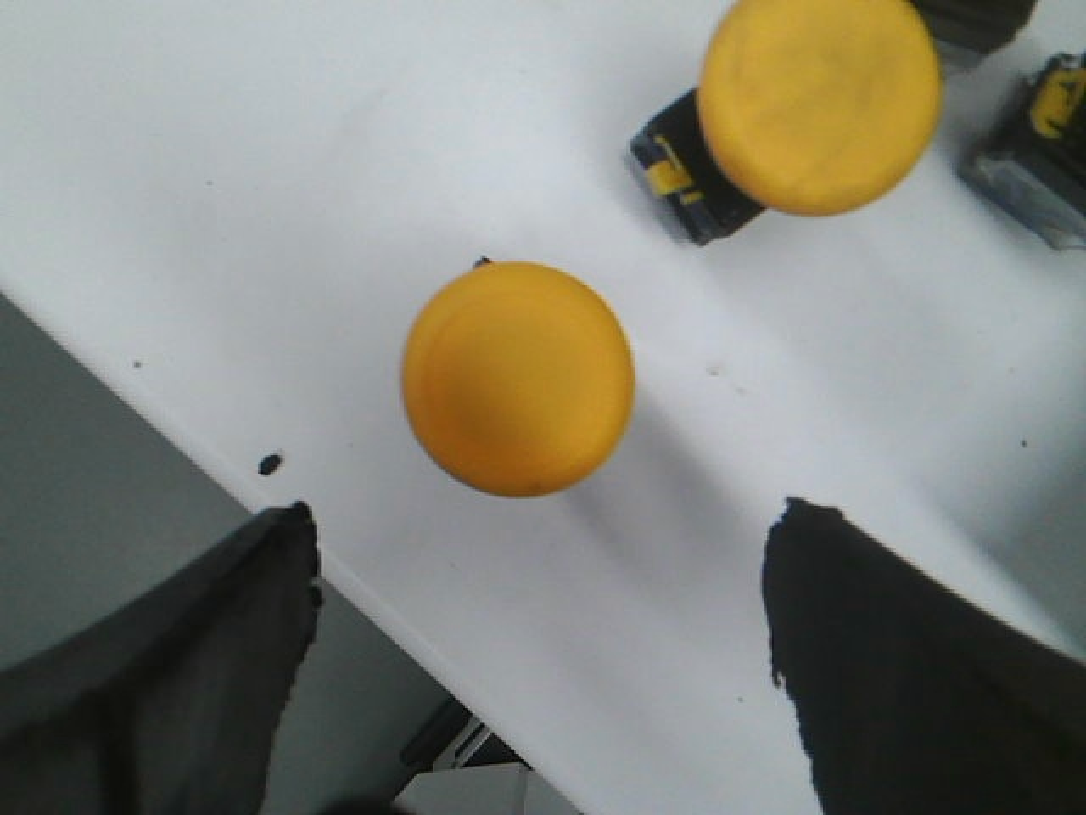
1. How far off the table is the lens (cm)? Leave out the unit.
20.7
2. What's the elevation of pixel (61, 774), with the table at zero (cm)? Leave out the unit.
14.8
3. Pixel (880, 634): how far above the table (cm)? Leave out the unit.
12.1
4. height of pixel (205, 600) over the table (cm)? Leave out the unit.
12.1
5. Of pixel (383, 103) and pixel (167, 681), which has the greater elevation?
pixel (167, 681)
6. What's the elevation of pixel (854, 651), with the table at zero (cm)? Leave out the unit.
11.5
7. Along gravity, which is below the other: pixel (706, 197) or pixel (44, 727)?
pixel (706, 197)
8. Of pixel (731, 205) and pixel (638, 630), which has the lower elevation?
pixel (638, 630)
